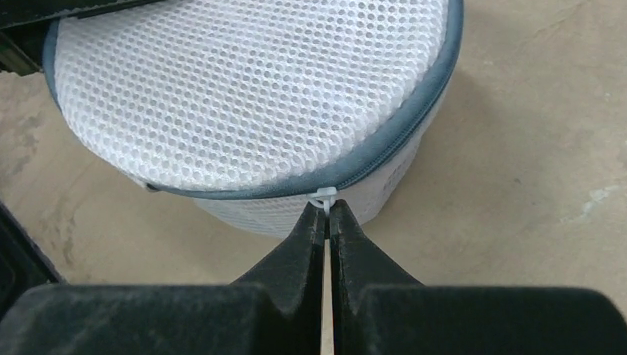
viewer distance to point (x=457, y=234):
225 millimeters
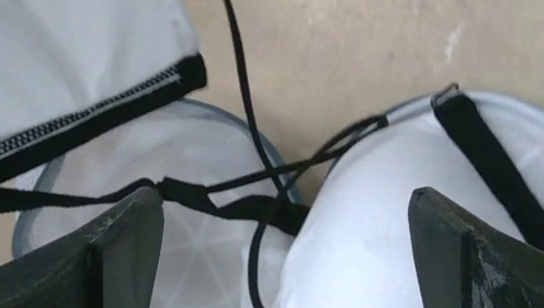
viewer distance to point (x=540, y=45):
276 millimeters
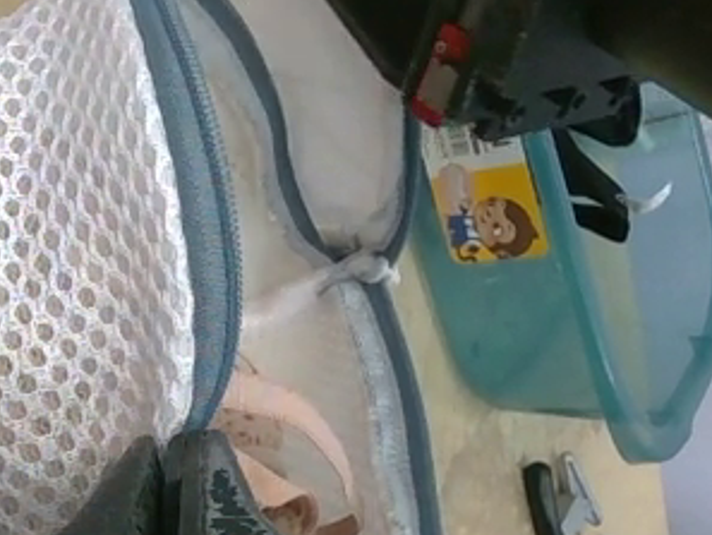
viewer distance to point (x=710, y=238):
627 millimeters
